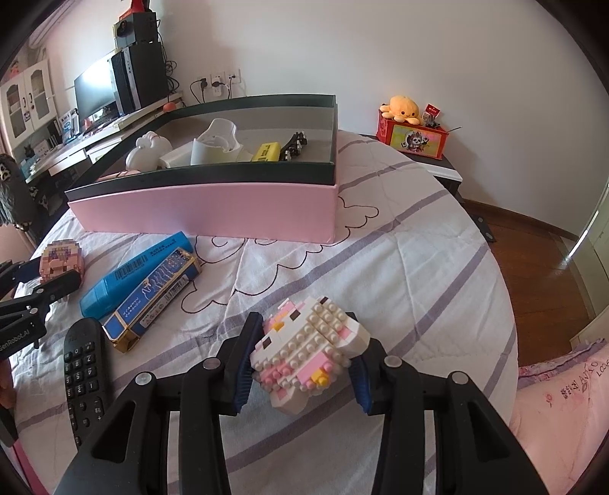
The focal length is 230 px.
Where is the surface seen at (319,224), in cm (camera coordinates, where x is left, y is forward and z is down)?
(-1.3, 14.9, -2.3)

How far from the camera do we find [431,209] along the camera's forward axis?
0.185m

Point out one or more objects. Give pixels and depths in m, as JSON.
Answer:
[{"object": "white-and-pink block cat", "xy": [311, 350], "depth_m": 0.077}]

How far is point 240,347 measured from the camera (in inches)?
3.32

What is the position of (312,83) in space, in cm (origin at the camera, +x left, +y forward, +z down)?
(-6.5, 95.0, -90.3)

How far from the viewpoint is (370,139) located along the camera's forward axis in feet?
0.940

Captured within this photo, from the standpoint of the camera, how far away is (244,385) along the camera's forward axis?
0.074 meters

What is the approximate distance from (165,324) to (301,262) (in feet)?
0.313

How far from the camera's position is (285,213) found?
146 millimetres

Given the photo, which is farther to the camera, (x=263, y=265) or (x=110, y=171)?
(x=110, y=171)

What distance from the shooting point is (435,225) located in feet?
0.556

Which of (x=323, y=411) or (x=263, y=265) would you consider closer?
(x=323, y=411)

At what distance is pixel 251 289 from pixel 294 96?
28.6 centimetres

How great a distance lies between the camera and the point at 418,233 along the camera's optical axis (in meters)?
0.164

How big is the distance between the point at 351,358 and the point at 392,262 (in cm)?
8.5

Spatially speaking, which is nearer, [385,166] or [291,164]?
[291,164]

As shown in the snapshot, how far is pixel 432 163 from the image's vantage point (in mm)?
923

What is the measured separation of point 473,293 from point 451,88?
1361 millimetres
